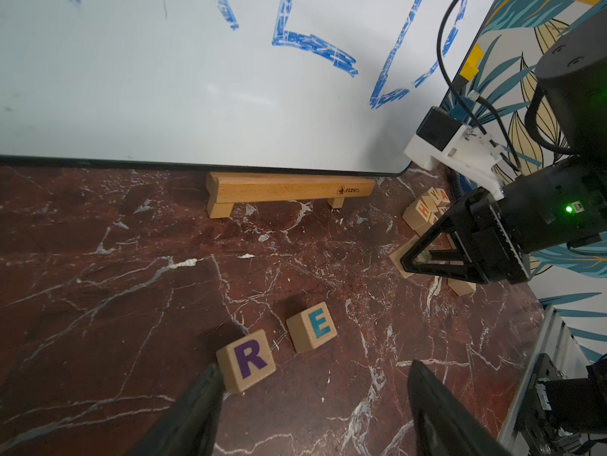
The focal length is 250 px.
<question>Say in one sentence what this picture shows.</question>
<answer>A robot gripper reaches toward wooden letter blocks on a dark red marbled surface, with a low wooden stand and a whiteboard nearby.</answer>
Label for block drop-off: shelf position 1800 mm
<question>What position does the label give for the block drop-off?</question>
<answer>1800 mm</answer>
<question>From where this photo was taken, how far away is the spot at pixel [346, 440] (centimeters)? Round it.</question>
<answer>22 cm</answer>
<question>I need the actual distance from the wooden stand at [290, 189] to the spot at pixel [301, 415], not the on-screen one. Measure in centimeters. Round it.</question>
<answer>18 cm</answer>
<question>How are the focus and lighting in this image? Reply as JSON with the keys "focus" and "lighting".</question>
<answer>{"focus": "mostly sharp, with the closest gripper fingers blurry", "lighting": "bright enough to see the objects clearly"}</answer>
<question>Distance of the wooden stand at [290, 189] from camera < 10 cm?</question>
<answer>no</answer>
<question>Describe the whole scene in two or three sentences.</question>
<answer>Wooden letter blocks sit on a dark red marbled surface with pale veins, near a low wooden stand and a whiteboard with blue marker strokes. A black robot gripper with a green light is over on the right, by some more blocks. Behind it is a leafy pattern in teal, white and yellow.</answer>
<question>What's the range from the camera to the spot at pixel [570, 313] (centimeters)? Round it.</question>
<answer>58 cm</answer>
